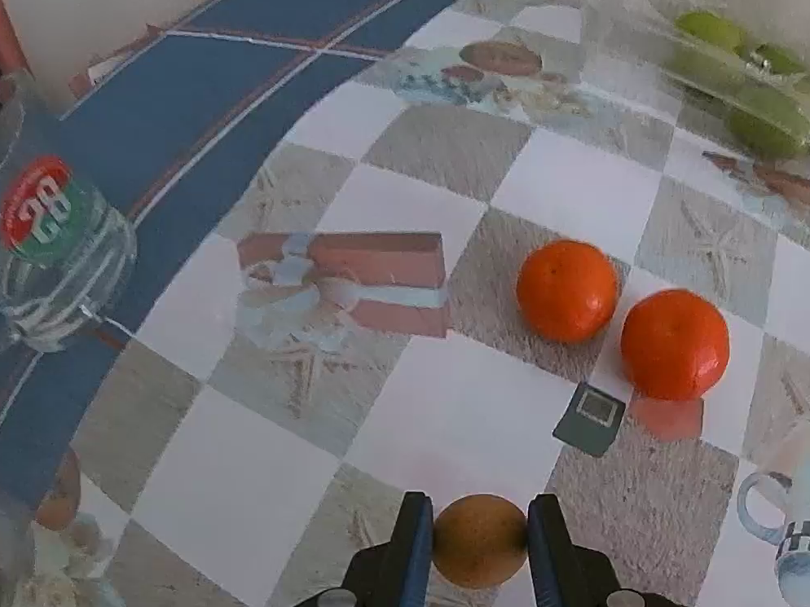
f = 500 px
Which vertical rule-of-thirds line is the small orange fruit at <567, 288> nearer to: right or left? right
Sweeping your gaze down the frame from its upper edge, which would you notice first, the brown round fruit at <481, 534> or the small orange fruit at <567, 288>? the small orange fruit
